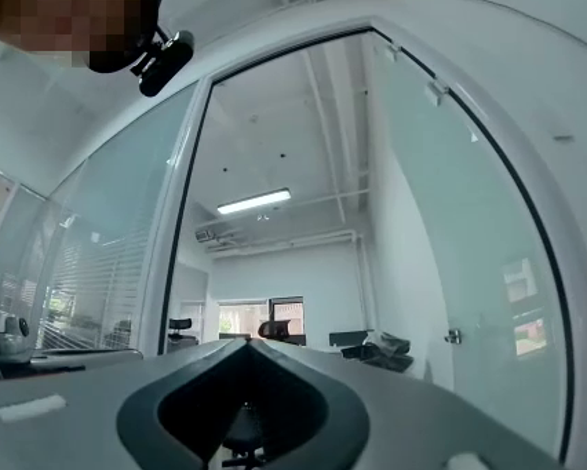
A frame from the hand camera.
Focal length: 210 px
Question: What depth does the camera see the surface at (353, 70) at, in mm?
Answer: 2043 mm, roughly.

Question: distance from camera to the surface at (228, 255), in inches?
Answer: Its depth is about 194.3 in.

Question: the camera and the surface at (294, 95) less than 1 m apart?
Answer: nope

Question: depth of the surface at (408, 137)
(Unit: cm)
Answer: The depth is 107.3 cm.

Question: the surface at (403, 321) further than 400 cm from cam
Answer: nope

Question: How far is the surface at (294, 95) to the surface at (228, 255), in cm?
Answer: Approximately 380.9 cm.

